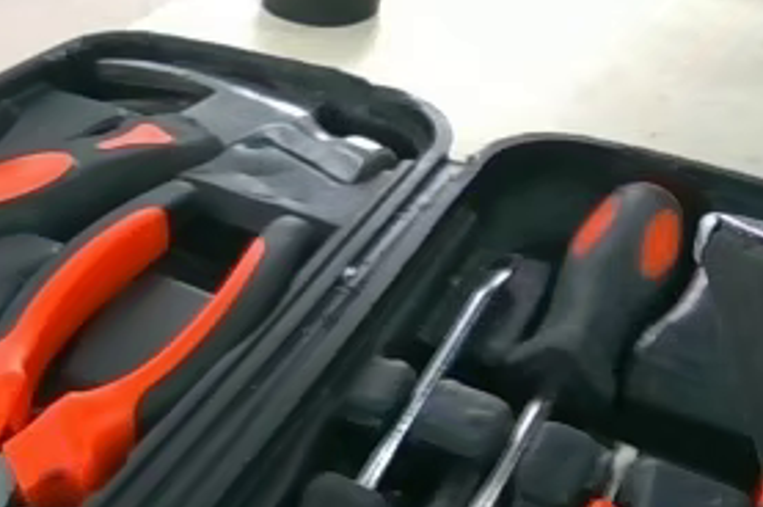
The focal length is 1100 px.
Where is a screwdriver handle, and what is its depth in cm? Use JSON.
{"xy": [618, 282], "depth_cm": 26.1}
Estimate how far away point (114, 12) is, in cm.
46.5
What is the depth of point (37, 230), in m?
0.280
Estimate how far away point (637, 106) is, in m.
0.396
